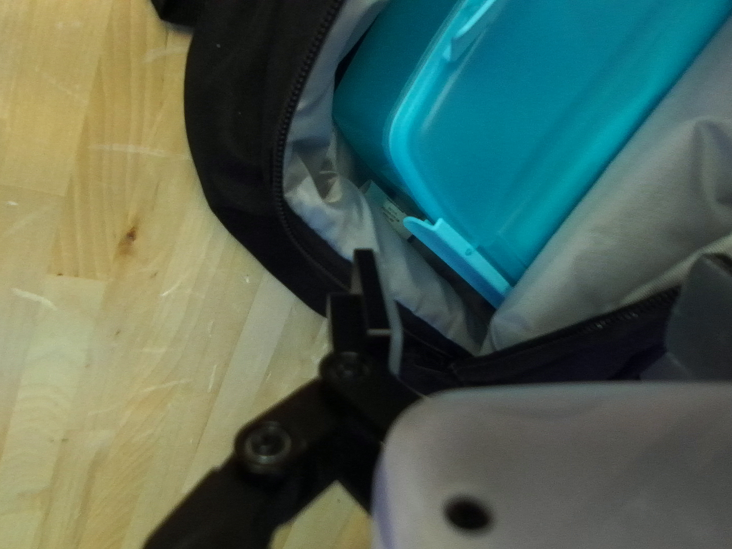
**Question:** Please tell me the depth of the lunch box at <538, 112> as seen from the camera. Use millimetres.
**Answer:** 237

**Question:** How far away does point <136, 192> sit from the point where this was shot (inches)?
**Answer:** 9.7

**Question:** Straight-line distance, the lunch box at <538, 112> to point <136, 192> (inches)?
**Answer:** 7.4

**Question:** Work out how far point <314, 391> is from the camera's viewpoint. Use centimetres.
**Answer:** 11.6

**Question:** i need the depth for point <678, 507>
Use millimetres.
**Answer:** 70

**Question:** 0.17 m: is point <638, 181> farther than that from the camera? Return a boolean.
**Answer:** True

